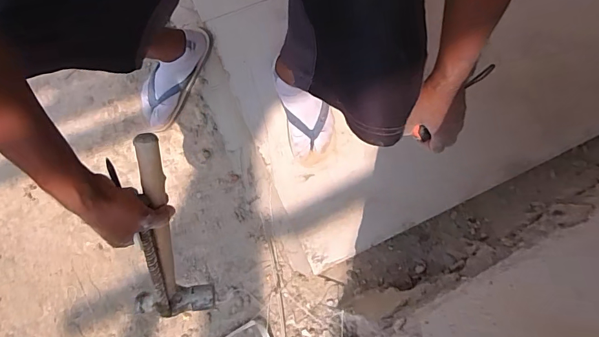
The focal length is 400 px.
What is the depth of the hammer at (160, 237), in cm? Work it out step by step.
Edge pixels: (155, 135), (160, 316)
Actual span across the view ≈ 24.5 cm
Apparent span = √((160 − 155)² + (316 − 135)²) = 181 px
Depth = focal length × actual span / apparent span = 400 × 24.5 / 181 = 54.1 cm
